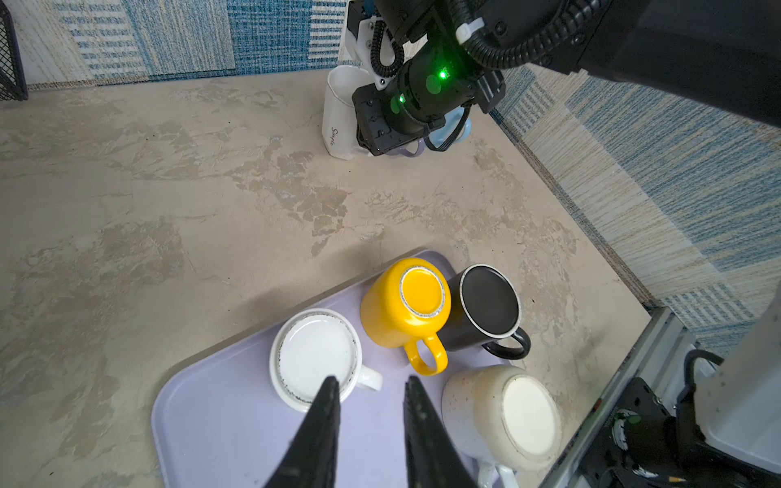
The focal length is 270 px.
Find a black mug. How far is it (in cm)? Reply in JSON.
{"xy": [484, 319], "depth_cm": 29.3}
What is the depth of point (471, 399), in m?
0.287
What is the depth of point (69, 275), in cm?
28.3
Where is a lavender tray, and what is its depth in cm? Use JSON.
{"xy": [223, 424], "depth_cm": 26.6}
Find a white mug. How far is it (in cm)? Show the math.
Pixel: (315, 348)
Edge pixels: (270, 373), (360, 344)
Size in pixels = sqrt((360 - 270)**2 + (373 - 344)**2) = 95 px
True size ~ 7.9 cm
Depth = focal length * true size / size in pixels = 270 * 7.9 / 95 = 22.5 cm
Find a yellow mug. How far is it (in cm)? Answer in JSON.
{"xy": [405, 303], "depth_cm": 27.1}
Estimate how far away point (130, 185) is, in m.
0.341
